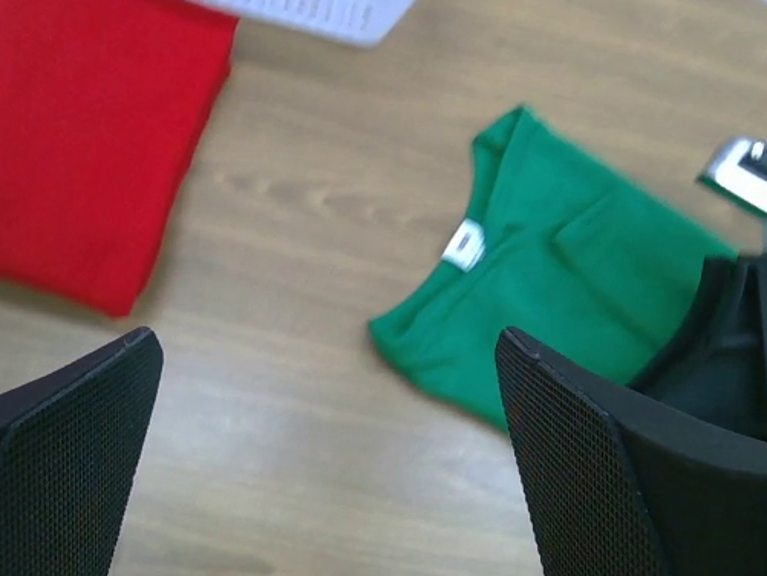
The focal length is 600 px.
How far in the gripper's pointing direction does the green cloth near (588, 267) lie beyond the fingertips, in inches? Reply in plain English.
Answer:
Along where the gripper points, the separation between its tips and the green cloth near (588, 267) is 6.6 in.
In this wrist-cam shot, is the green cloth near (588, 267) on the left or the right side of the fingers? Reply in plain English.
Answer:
From the hand's current position, the green cloth near (588, 267) is to the right.
